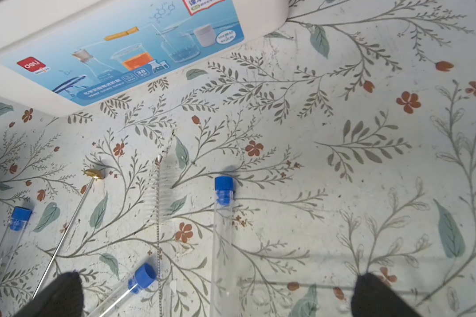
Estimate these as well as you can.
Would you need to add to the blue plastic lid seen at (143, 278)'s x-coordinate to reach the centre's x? yes
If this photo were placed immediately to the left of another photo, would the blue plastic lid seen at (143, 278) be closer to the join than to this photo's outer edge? no
